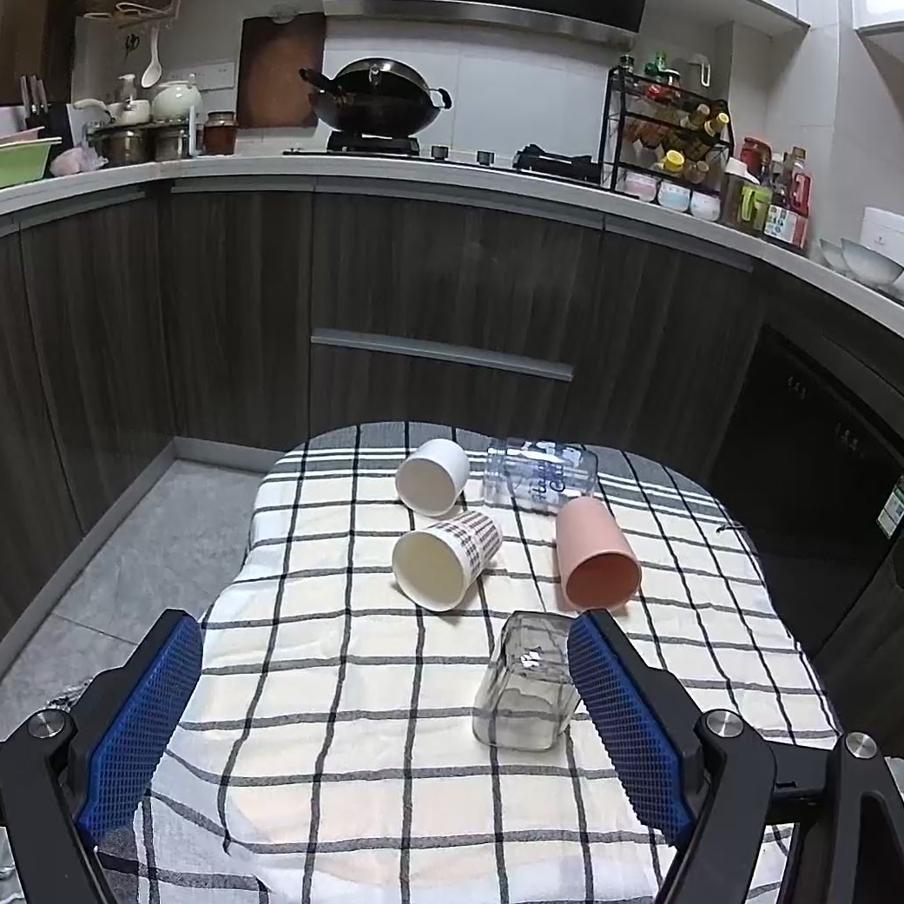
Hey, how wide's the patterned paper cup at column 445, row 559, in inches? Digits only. 3
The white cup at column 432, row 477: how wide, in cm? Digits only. 7
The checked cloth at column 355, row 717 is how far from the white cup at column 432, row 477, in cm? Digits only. 26
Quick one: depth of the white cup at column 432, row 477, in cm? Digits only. 54
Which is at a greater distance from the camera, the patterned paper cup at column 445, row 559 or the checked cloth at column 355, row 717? patterned paper cup
